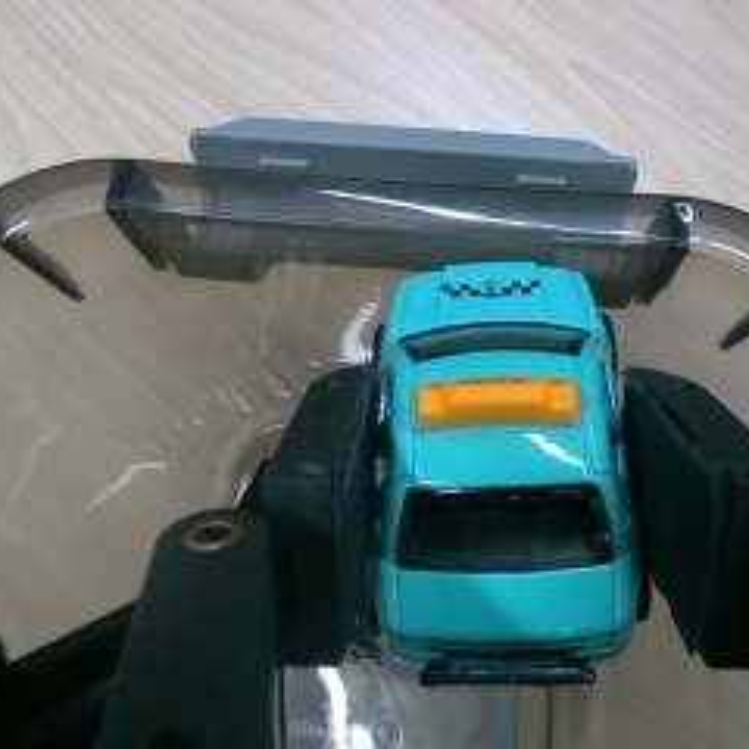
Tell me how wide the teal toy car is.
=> 32 millimetres
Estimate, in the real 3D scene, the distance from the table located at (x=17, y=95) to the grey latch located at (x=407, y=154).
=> 224 millimetres
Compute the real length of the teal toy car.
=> 60 millimetres
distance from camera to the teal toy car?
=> 86 millimetres
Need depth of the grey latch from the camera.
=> 131 millimetres
